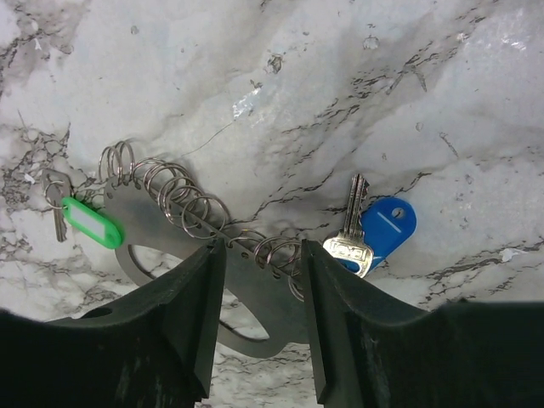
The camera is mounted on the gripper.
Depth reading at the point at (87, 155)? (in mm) 198 millimeters
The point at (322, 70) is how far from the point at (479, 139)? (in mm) 71 millimeters
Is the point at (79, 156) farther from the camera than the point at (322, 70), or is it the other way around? the point at (79, 156)
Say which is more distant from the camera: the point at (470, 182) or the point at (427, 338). the point at (470, 182)
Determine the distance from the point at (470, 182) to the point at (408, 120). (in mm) 38 millimeters
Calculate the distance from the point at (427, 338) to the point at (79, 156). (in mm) 218 millimeters
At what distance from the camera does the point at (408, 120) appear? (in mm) 140 millimeters
